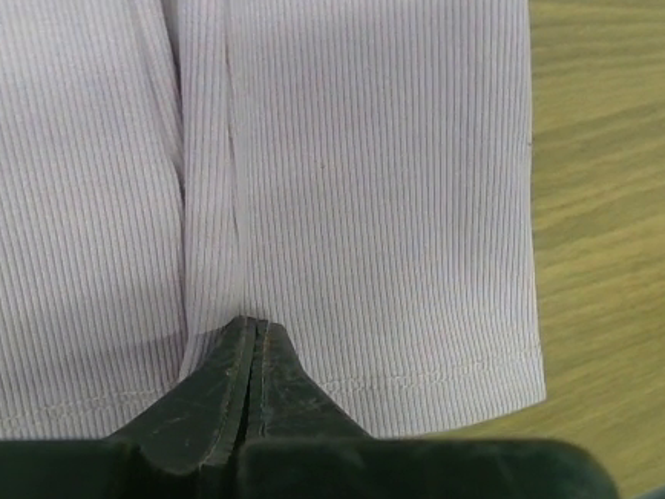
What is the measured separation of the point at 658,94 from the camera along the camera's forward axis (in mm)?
183

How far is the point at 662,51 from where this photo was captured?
180 mm

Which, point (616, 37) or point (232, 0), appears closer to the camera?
point (232, 0)

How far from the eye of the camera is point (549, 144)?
0.17 metres

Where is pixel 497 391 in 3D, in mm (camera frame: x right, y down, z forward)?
(48, 42, 179)

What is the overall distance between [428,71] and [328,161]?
0.03m

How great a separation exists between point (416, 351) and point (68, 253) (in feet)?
0.31

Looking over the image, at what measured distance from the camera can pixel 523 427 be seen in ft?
0.65

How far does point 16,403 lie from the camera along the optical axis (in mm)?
133

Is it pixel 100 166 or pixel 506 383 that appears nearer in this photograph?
pixel 100 166

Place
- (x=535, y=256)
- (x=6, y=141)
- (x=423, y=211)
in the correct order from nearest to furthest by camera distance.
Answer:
(x=6, y=141) < (x=423, y=211) < (x=535, y=256)

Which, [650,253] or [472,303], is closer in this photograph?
[472,303]

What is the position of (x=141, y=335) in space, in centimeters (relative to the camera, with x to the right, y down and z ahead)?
(-4.6, 2.1, 14.1)

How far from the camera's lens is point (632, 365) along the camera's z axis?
208mm

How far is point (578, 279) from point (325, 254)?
8.5 centimetres

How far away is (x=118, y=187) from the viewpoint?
132mm

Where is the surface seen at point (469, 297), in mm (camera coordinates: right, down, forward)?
(38, 14, 170)

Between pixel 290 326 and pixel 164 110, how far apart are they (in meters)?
0.06

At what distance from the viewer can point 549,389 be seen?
0.20m

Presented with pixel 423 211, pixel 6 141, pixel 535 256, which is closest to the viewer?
pixel 6 141

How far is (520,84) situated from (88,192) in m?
0.11

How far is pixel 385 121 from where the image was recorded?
15.1 centimetres

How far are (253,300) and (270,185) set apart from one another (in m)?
0.03
